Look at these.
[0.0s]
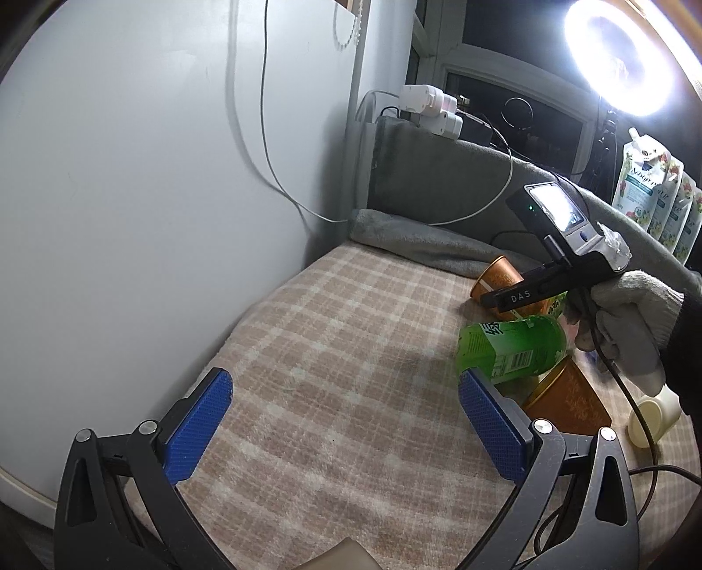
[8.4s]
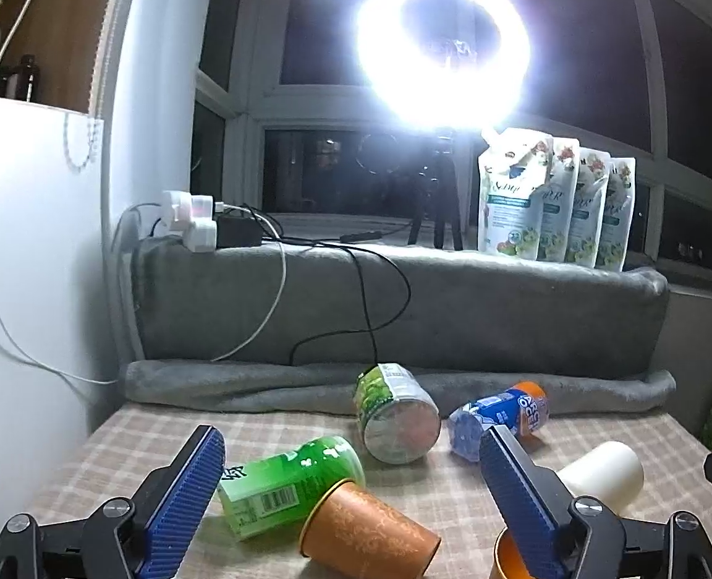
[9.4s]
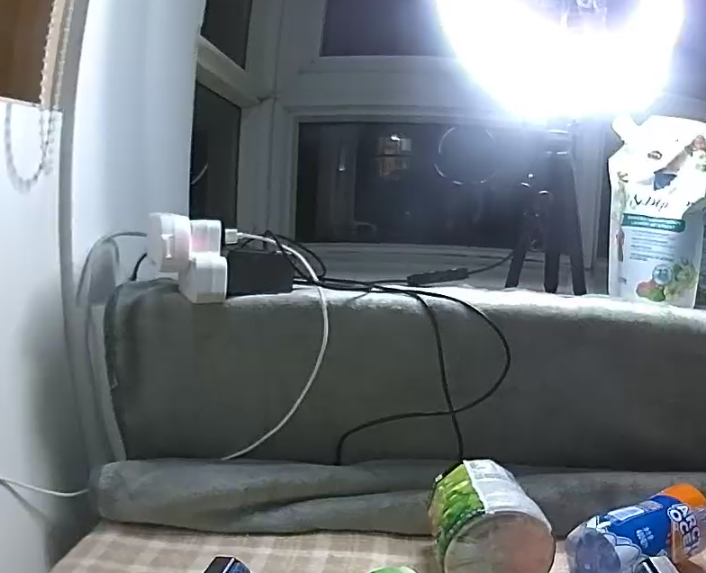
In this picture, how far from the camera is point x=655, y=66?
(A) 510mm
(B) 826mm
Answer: (A)
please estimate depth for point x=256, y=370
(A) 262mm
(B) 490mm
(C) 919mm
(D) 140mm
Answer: (B)
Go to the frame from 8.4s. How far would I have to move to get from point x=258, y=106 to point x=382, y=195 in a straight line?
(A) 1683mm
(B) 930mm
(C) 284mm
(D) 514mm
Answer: (D)
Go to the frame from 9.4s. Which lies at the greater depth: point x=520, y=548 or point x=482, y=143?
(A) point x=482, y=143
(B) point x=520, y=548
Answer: (A)
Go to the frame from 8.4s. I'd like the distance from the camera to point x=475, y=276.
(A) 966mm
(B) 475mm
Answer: (B)
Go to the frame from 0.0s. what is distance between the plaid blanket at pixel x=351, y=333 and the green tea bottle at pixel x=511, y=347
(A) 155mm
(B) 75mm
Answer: (A)
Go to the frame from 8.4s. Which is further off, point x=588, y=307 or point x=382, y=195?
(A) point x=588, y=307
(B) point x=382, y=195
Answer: (B)
